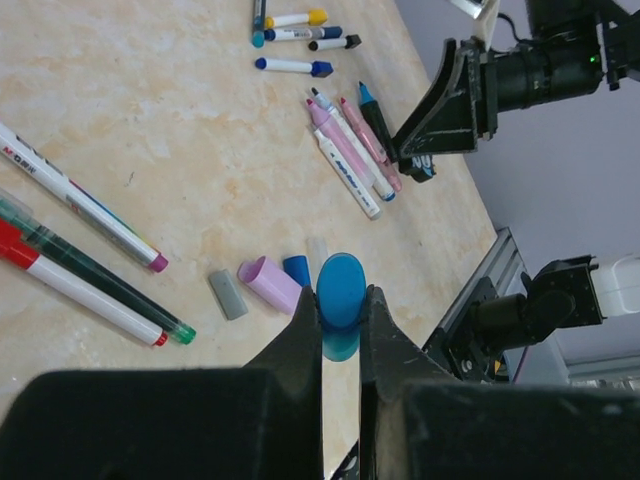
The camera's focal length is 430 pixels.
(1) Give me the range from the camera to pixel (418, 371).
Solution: The z-distance from the camera to pixel (418, 371) is 3.0 inches.
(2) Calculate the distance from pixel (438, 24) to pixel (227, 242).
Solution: Between pixel (438, 24) and pixel (227, 242), the distance is 24.4 inches.
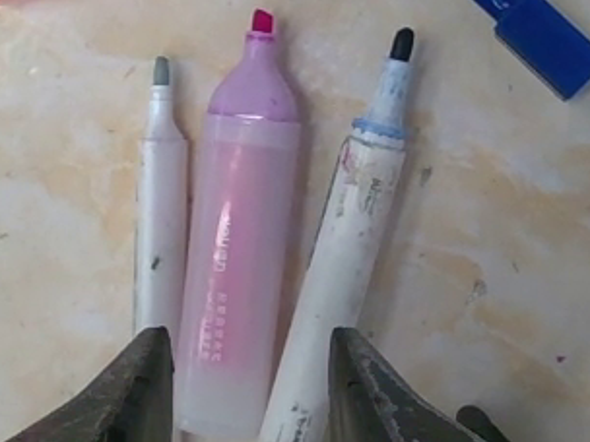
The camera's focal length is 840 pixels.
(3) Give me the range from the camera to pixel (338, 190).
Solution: The z-distance from the camera to pixel (338, 190) is 7.6 inches.
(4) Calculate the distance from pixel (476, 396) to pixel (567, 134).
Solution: Between pixel (476, 396) and pixel (567, 134), the distance is 2.6 inches.
